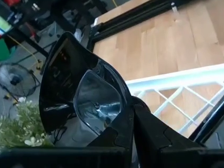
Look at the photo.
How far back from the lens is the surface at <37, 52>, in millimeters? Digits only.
3736
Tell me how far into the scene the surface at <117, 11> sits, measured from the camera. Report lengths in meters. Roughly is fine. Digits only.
0.70
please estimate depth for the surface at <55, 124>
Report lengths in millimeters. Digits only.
143
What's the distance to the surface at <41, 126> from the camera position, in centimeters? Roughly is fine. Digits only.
26
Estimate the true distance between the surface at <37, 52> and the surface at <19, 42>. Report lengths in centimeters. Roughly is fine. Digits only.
48
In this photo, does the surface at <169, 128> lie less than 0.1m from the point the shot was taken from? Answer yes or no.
yes
